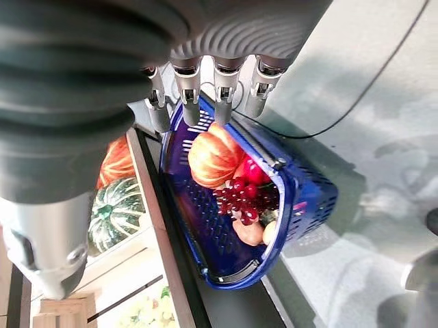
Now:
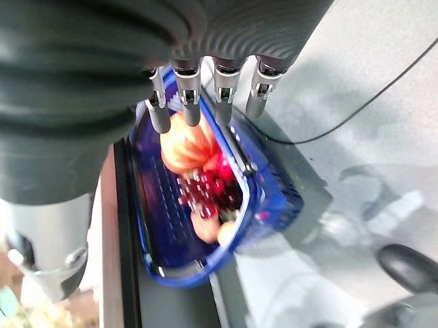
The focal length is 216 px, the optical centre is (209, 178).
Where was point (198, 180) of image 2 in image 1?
[231, 187]
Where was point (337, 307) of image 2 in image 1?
[400, 284]
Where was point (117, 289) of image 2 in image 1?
[186, 303]
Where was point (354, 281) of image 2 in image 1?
[411, 254]
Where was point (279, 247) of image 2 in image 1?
[326, 238]
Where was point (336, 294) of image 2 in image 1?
[396, 271]
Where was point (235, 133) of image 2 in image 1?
[256, 138]
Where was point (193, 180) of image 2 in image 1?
[226, 188]
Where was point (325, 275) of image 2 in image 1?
[380, 253]
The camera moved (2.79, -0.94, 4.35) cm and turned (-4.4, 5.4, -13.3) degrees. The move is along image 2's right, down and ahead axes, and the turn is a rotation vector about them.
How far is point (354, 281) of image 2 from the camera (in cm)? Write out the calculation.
In image 1: (411, 254)
Lens distortion: small
Corrected for the turn = (411, 254) rotated by (4.4, -5.4, 13.3) degrees = (353, 269)
Disparity in y = 269 − 281 = -12 px
Pixels from centre = 269 − 178 = 91 px
Depth = (focal length × move down − pixels from centre × move ahead) / disparity = (216 × (-0.94) − 91 × 4.35) / (-12) = (-203.04 − 395.85) / (-12) = -598.89 / (-12) = 49.9 cm
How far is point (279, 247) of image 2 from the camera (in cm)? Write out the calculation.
In image 1: (326, 238)
Lens distortion: small
Corrected for the turn = (326, 238) rotated by (4.4, -5.4, 13.3) degrees = (285, 240)
Disparity in y = 240 − 247 = -7 px, too small to triangulate
Depth by eye ≈ 62.7 cm
